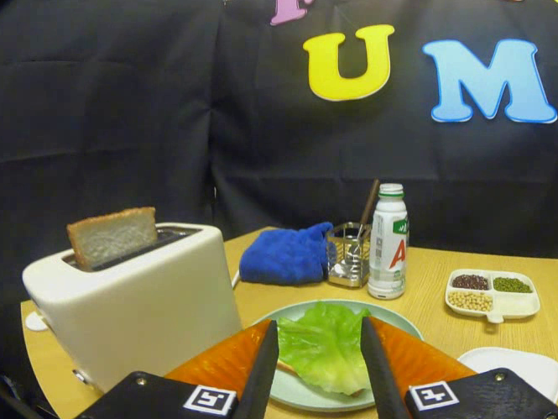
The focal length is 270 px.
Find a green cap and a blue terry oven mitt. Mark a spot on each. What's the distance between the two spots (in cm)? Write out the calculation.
Green cap: pixel (391, 190), depth ≈ 39.5 cm
Blue terry oven mitt: pixel (286, 254), depth ≈ 51.8 cm
Gap across the image ≈ 21.2 cm
Depth gap = 51.8 - 39.5 = 12.3 cm
Total distance = √(gap across the image² + depth gap²) = √(21.2² + 12.3²) = 24.5 cm
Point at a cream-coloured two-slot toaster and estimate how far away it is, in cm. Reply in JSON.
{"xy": [135, 304], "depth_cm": 16.9}
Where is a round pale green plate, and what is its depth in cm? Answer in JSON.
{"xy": [312, 396], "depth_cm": 20.6}
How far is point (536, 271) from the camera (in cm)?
41.7
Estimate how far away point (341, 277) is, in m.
0.483
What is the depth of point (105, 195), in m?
0.692
